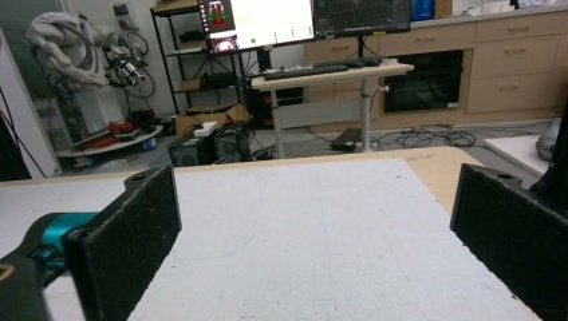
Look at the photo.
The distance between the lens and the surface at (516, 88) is 2.30 metres.
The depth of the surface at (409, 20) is 1.60 metres.
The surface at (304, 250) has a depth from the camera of 0.27 metres.
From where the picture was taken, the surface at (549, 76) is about 2.23 metres away.
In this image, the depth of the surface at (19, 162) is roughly 1.19 metres.
